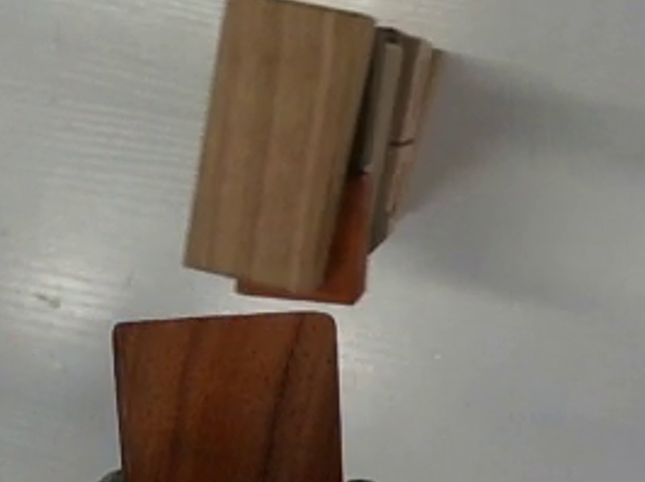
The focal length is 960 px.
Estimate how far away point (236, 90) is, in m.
0.20
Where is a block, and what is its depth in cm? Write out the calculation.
Location: (226, 400)
Endpoints: (123, 475), (341, 462)
Apparent span = sqrt((341 - 123)^2 + (475 - 462)^2) = 218 px
Real span: about 3.0 cm
Depth = focal length * real span / apparent span = 960 * 3.0 / 218 = 13.2 cm
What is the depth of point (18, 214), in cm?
37.1
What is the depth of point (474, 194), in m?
0.32
